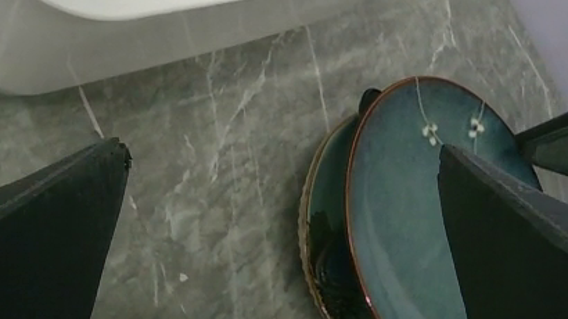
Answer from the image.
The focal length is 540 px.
To push the teal plate located at (428, 239) out of the shot without it ever being centred, should the camera turn left or right?
=> Left.
If you covered the right half of this photo with your hand, would most of the teal plate located at (428, 239) still be visible?
=> No.
